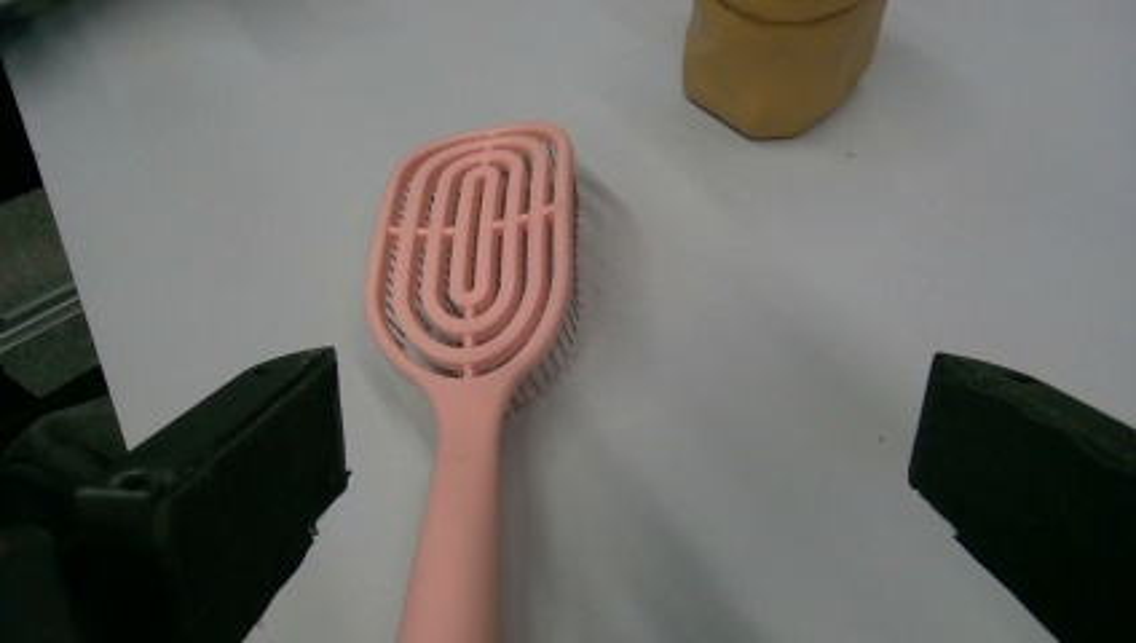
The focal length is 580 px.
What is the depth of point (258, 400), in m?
0.07
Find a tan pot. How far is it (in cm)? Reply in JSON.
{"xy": [778, 52], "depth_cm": 21.7}
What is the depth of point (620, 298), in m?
0.22
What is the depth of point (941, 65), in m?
0.27
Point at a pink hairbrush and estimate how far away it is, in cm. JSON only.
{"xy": [470, 271], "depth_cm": 19.9}
